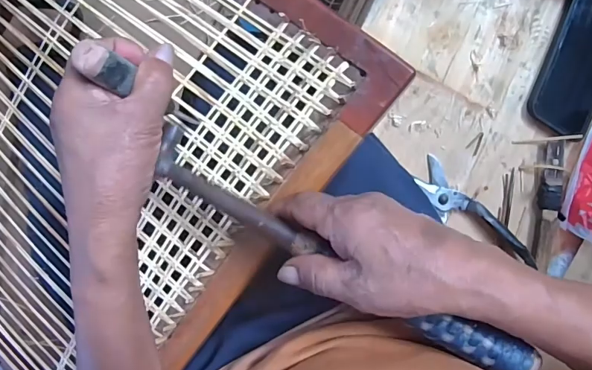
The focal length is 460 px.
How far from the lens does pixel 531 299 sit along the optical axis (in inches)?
9.00

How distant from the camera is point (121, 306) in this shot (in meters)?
0.239

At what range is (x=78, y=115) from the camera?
0.754 ft

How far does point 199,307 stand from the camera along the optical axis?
352 millimetres

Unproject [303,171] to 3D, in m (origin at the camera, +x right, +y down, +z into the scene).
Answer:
(0.006, -0.010, 0.334)

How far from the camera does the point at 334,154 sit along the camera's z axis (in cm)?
32.9

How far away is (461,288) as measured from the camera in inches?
9.05

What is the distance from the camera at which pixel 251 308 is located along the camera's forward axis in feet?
1.244

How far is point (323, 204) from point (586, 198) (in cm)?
34.3

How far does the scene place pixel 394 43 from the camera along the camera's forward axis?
419 mm

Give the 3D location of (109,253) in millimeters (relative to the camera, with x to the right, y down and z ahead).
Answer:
(-102, 35, 234)

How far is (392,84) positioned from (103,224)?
0.214 meters

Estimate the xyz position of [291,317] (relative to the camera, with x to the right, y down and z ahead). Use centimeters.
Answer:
(-0.4, 10.7, 36.1)

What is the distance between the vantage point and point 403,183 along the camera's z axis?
15.24 inches
